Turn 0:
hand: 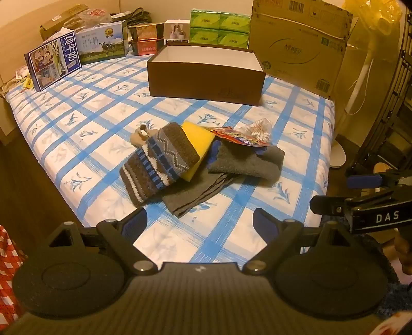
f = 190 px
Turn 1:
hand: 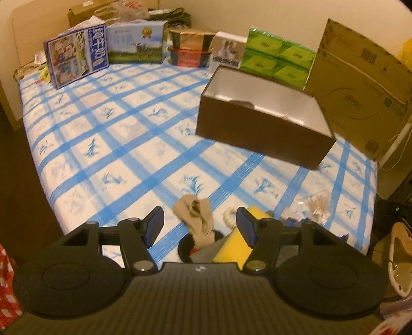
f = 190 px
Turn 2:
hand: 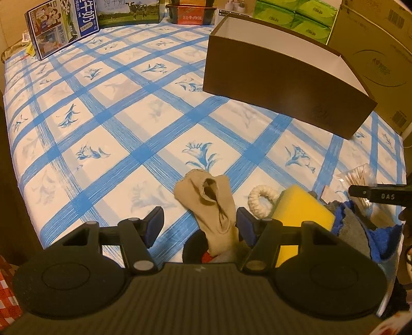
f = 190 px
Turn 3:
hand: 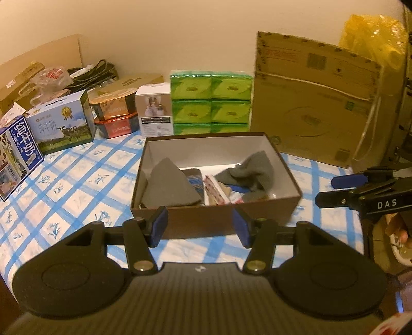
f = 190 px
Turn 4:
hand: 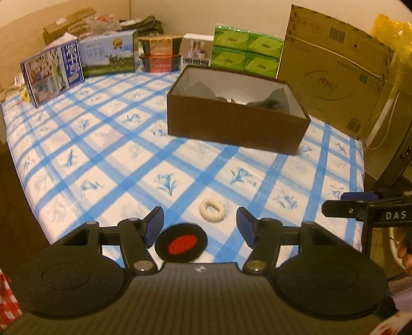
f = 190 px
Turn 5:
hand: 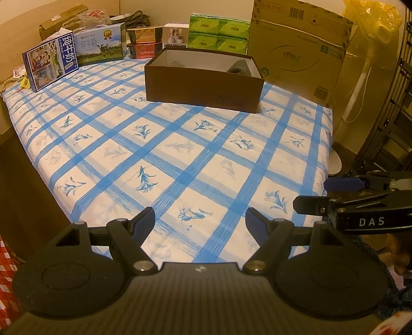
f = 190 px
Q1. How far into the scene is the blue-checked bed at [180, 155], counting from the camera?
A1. 16.4 inches

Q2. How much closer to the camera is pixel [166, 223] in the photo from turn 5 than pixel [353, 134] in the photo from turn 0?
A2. 30.4 inches

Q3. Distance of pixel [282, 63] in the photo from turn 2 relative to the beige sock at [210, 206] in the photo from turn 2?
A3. 9.7 inches

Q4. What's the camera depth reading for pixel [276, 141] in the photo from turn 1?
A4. 16.9 inches

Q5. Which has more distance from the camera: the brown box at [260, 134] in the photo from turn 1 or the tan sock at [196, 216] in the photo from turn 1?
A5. the brown box

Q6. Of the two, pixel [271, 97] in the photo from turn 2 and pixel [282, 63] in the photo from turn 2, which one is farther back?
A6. pixel [271, 97] in the photo from turn 2

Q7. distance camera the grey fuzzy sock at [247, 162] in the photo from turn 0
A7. 13.9 inches

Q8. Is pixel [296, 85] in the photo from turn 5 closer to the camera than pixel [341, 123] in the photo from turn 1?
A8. no

